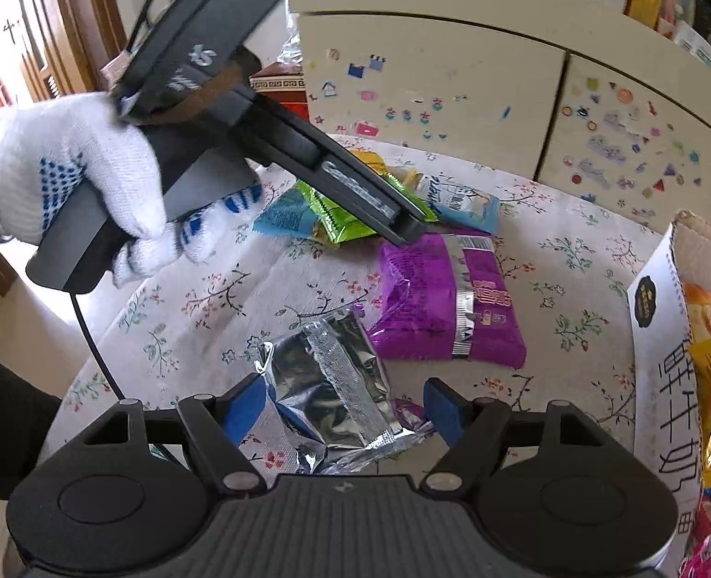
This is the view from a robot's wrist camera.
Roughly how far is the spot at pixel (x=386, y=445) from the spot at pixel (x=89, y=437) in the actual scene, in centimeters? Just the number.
9.0
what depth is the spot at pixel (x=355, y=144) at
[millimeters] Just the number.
361
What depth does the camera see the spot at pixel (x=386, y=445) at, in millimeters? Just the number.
106
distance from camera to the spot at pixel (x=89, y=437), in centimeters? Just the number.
5.7
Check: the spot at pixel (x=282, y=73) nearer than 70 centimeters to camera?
Yes
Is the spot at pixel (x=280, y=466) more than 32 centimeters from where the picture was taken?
No
